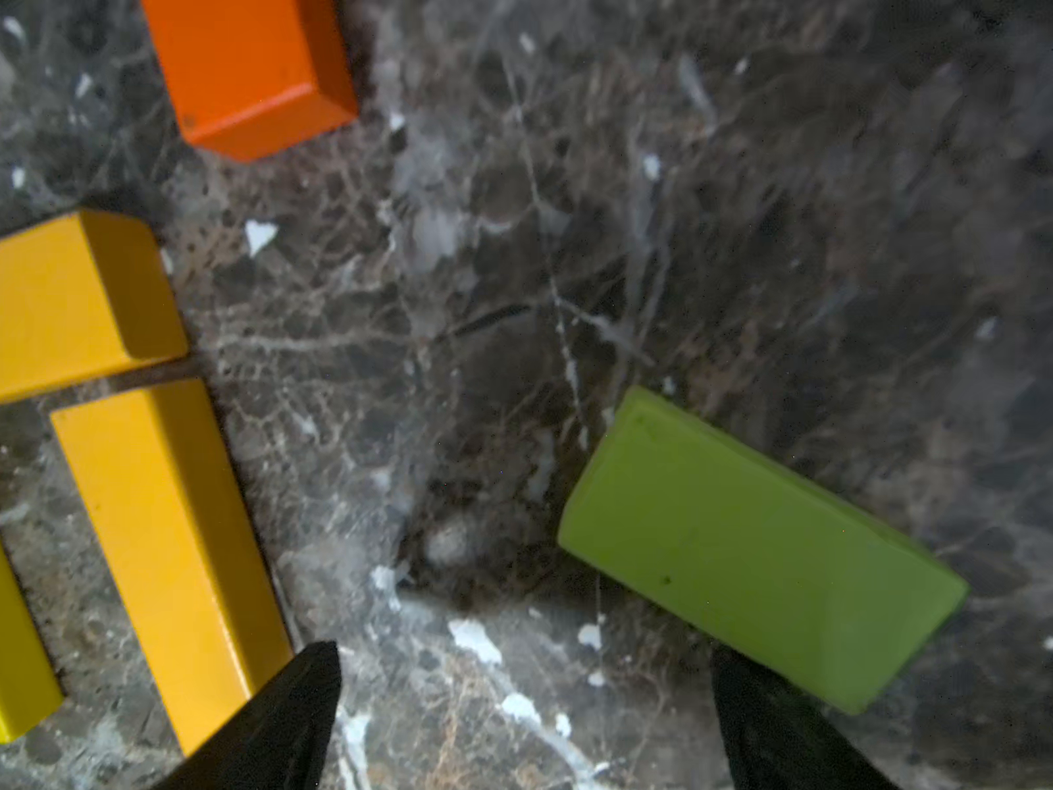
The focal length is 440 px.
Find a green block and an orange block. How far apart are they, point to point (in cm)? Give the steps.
Green block: at (822, 629), depth ≈ 7.8 cm
Orange block: at (256, 72), depth ≈ 7.6 cm
Difference across the image ≈ 13.3 cm
Depth difference = 7.8 - 7.6 = 0.2 cm
Distance = sqrt(difference across the image^2 + depth difference^2) = sqrt(13.3^2 + 0.2^2) = 13.3 cm
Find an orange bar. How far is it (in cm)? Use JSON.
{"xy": [142, 442], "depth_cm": 9.6}
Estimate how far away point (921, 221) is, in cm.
7.4
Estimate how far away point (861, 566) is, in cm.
7.4
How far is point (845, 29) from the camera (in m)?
0.071
